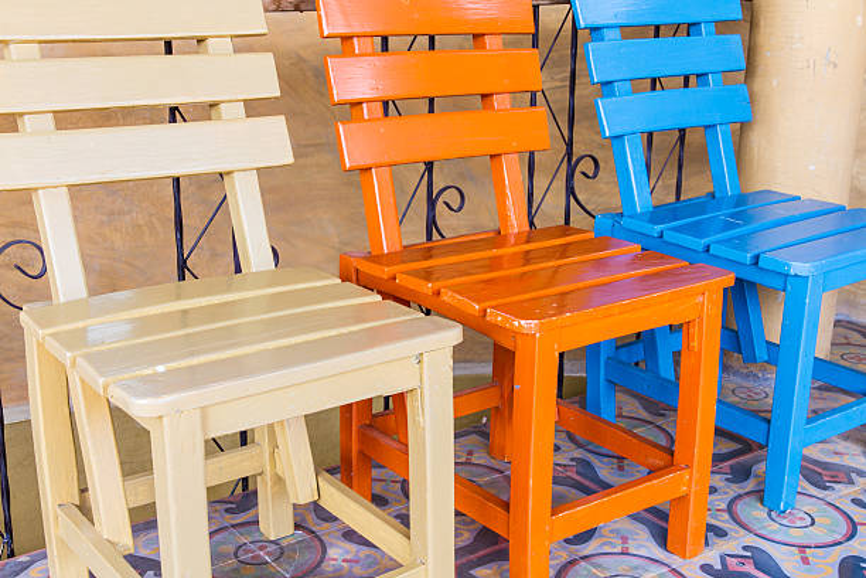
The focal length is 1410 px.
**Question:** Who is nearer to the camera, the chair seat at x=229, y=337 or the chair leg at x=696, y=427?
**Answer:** chair seat

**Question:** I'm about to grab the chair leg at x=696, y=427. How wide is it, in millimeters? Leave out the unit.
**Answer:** 51

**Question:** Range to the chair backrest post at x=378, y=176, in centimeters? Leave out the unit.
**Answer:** 204.3

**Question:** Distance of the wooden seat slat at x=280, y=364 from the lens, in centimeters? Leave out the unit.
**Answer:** 154.8

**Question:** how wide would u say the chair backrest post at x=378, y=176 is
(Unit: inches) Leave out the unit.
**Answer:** 1.6

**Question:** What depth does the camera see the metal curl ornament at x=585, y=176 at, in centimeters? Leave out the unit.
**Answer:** 267.5

